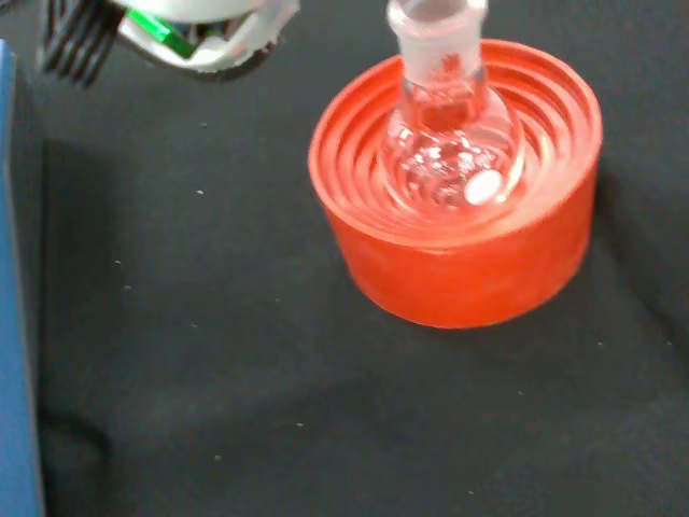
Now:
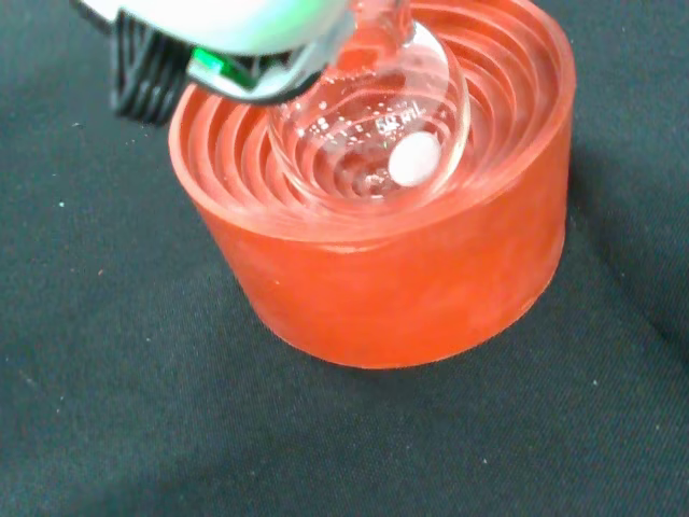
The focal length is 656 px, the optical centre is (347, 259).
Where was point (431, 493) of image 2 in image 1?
[483, 413]
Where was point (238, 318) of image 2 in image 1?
[344, 287]
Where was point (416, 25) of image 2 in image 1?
[488, 93]
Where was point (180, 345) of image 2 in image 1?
[302, 305]
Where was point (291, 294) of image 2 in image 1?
[392, 276]
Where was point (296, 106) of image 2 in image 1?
[402, 147]
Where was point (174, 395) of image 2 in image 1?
[301, 340]
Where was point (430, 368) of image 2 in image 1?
[484, 330]
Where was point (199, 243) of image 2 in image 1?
[311, 229]
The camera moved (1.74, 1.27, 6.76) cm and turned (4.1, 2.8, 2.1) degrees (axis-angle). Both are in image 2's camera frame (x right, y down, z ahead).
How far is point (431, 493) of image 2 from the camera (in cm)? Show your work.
Match in image 1: (483, 413)
Lens distortion: small
Without the rotation = (483, 413) rotated by (-4.1, -2.8, -2.1) degrees = (459, 457)
Parallax in y = 457 - 493 = -36 px
Pixels from centre = 457 - 259 = 198 px
Depth = (focal length * move down - pixels from centre * move ahead) / parallax = (656 * 1.27 - 198 * 6.76) / (-36) = (833.12 - 1338.48) / (-36) = -505.36 / (-36) = 14.0 cm
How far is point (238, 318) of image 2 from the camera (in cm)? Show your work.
Match in image 1: (344, 287)
Lens distortion: small
Without the rotation = (344, 287) rotated by (-4.1, -2.8, -2.1) degrees = (314, 335)
Parallax in x = 314 - 238 = 76 px
Pixels from centre = 314 - 347 = -33 px
Depth = (focal length * move right - pixels from centre * move ahead) / parallax = (656 * 1.74 - (-33) * 6.76) / 76 = (1141.44 - (-223.08)) / 76 = 1364.52 / 76 = 18.0 cm
